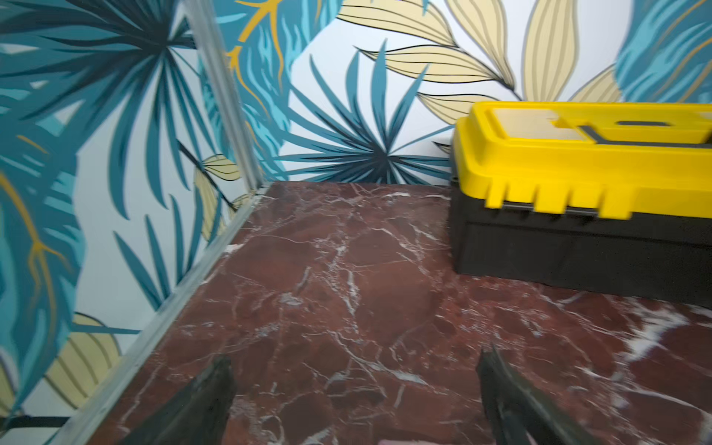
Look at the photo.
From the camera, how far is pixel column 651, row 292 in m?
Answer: 0.301
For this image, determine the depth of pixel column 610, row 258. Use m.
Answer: 0.283
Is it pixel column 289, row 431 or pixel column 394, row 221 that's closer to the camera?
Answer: pixel column 289, row 431
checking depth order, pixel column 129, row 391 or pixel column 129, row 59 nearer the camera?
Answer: pixel column 129, row 391
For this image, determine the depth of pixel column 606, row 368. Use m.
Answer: 0.257
